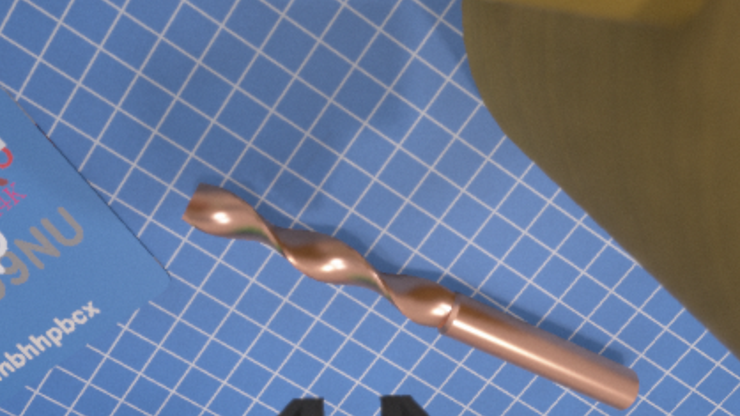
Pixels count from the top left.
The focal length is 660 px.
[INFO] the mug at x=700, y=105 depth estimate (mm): 45
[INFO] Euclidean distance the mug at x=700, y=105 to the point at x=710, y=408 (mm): 142
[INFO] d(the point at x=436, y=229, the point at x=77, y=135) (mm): 76
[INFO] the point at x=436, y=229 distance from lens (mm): 141
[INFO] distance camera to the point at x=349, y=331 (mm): 149
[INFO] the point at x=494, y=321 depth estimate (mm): 141
